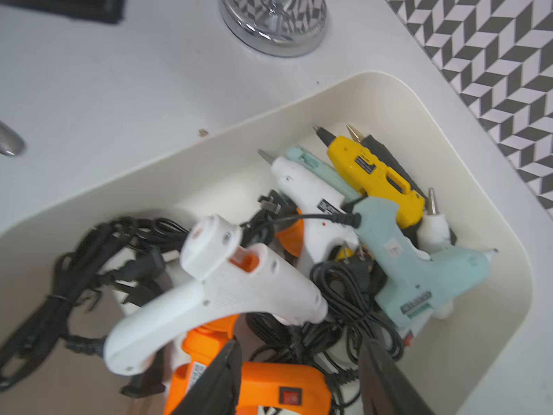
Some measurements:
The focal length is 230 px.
* **more remote of the white glue gun at pixel (225, 287) and point (205, 126):** point (205, 126)
* **camera-to-point (297, 198) distance:** 19.8 centimetres
* **which farther point (240, 34) vs point (152, 267):** point (240, 34)
* **point (205, 126) distance from the white glue gun at pixel (225, 287):** 18.1 centimetres
* **closest to lens, point (184, 293) or point (71, 99):** point (184, 293)
* **camera-to-point (223, 194) distance:** 23.7 centimetres
